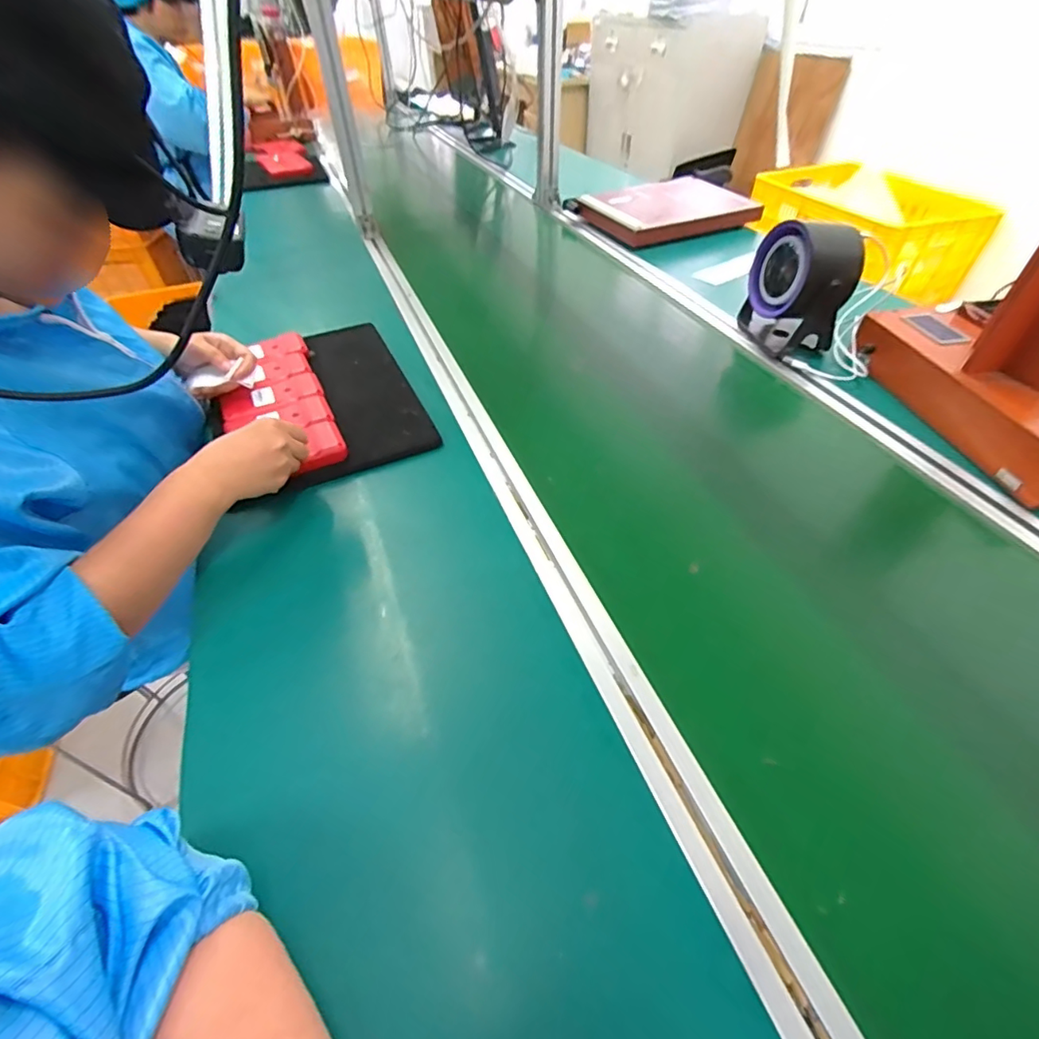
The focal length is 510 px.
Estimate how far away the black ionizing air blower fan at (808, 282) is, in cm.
72.1
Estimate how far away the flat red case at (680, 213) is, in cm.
113.7
